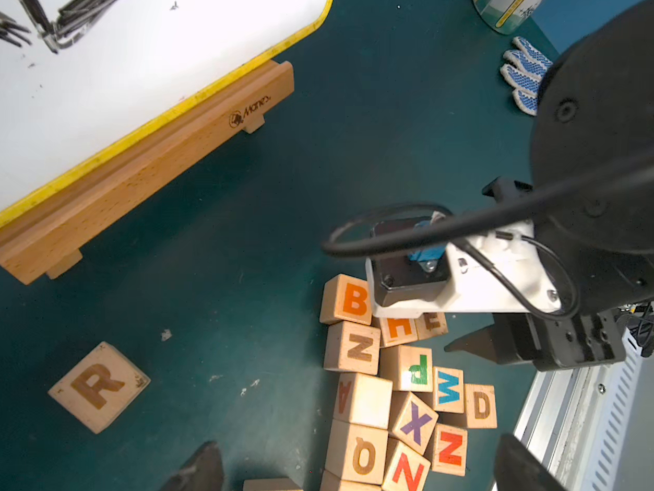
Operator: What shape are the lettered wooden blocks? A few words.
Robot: cubes
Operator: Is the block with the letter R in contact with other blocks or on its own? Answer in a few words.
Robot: on its own
Operator: Depth of the dotted glove located at (525, 80) from the viewer? I need it in metres. Return JSON.
Robot: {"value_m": 0.425}
Operator: How far does the camera sit from the wooden stand located at (144, 172)? I need it in metres. Return JSON.
Robot: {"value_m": 0.190}
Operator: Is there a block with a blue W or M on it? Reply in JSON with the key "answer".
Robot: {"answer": "yes"}
